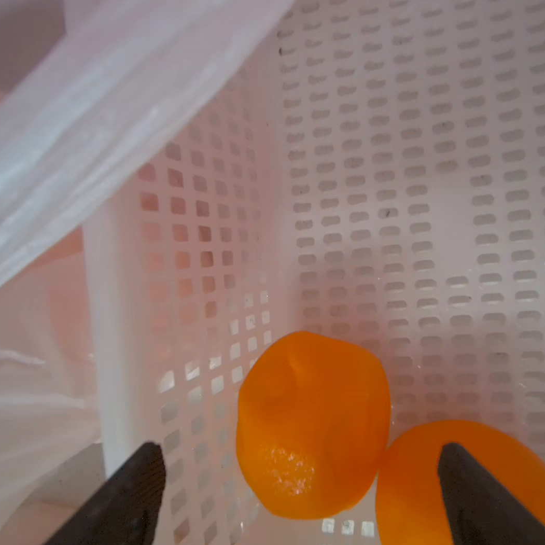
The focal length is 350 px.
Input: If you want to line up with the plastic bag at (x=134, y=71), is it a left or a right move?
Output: left
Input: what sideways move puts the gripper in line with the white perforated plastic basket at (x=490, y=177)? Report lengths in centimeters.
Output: right by 9.9
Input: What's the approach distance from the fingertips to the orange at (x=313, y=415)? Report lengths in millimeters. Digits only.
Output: 35
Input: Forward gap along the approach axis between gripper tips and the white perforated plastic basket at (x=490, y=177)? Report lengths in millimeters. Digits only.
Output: 120
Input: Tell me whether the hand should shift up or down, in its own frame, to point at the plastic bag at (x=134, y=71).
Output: up
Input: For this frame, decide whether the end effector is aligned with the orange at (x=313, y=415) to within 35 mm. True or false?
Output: true
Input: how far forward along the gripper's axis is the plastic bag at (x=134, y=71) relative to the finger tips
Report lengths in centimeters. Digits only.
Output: 2.1
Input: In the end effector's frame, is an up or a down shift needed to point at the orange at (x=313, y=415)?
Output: down
